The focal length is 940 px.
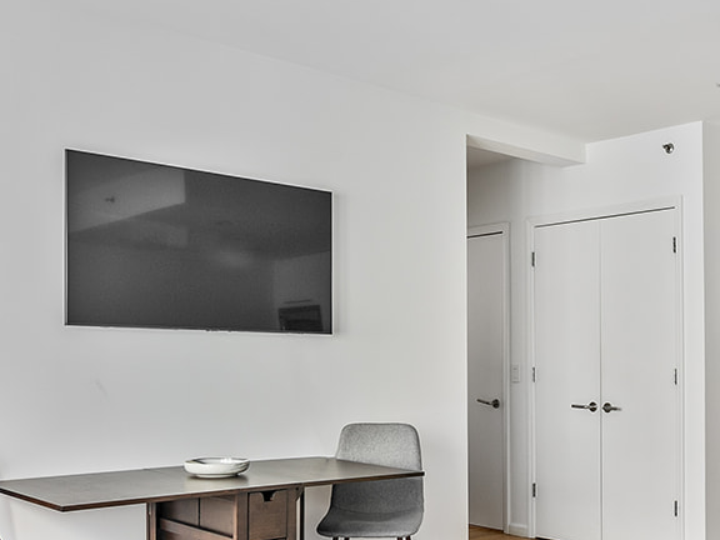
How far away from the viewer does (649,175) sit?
545 cm

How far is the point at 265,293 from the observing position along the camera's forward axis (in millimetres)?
4419

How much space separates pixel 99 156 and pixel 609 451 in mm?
3278

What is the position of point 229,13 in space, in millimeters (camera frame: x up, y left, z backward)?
(1006, 475, -4046)

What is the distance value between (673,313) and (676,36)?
1.88 meters

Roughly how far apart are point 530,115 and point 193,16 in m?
2.02

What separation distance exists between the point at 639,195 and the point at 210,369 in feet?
8.99

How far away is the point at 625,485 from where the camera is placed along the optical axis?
5.40 metres

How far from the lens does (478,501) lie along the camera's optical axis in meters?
6.56

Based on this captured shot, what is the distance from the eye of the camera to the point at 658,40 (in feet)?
12.9

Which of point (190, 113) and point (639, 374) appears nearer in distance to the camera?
point (190, 113)

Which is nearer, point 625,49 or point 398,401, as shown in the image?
point 625,49

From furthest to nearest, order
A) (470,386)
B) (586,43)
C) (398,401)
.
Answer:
(470,386), (398,401), (586,43)

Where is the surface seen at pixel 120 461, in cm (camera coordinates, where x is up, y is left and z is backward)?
(-79, 93, -401)

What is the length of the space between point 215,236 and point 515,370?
2672 millimetres

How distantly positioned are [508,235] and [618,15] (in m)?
2.80

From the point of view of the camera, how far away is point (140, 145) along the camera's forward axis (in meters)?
4.21

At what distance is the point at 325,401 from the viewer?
459cm

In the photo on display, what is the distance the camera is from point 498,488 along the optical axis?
20.8 feet

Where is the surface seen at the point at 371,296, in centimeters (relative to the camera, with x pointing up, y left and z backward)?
(-14, -9, -479)

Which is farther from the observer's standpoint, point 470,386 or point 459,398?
point 470,386

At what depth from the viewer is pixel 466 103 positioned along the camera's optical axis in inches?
203

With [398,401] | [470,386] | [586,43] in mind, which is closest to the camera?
[586,43]
